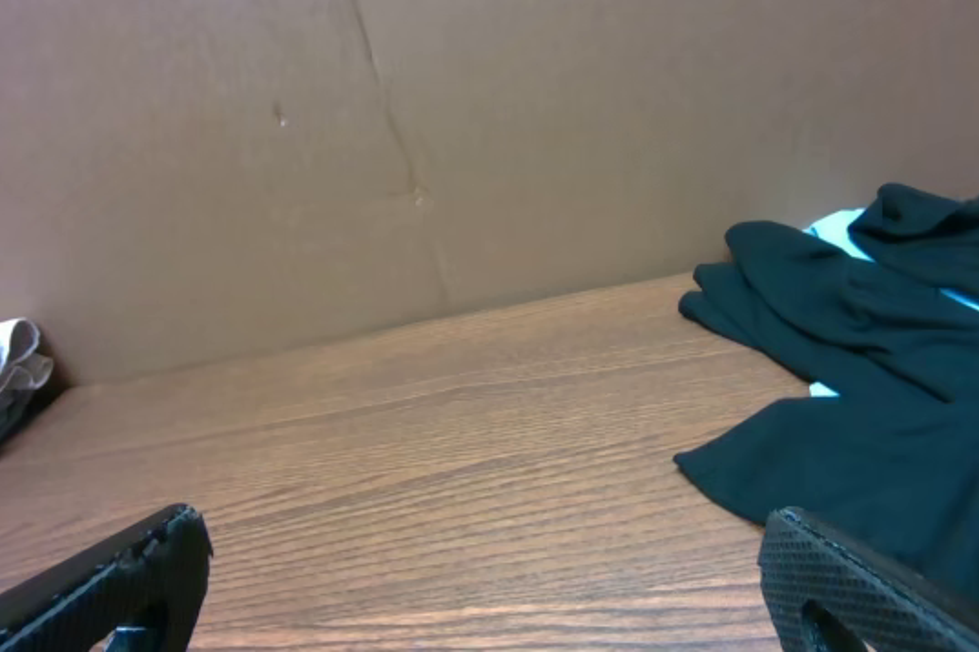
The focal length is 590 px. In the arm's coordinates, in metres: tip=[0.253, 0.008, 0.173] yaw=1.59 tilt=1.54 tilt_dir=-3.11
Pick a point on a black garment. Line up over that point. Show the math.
Black garment: pixel (923, 459)
Where the gripper would land: below the image
Offset right in the image ≈ 0.191 m
Offset up in the image ≈ 0.172 m
Image right, in the arm's axes = (cos(yaw), sin(yaw)) = (cos(1.59), sin(1.59)) = (-0.019, 1.000)
Image up, in the arm's axes = (-sin(yaw), cos(yaw)) = (-1.000, -0.019)
Move = offset right × image right + offset up × image up = 0.191 × (-0.019, 1.000) + 0.172 × (-1.000, -0.019) = (-0.176, 0.188) m
Target = tip + move = (0.253, 0.008) + (-0.176, 0.188) = (0.077, 0.196) m
Distance to move = √((-0.176)² + 0.188²) = 0.258 m
Lined up already (within 0.02 m)? 0.258 ≥ 0.02, so no
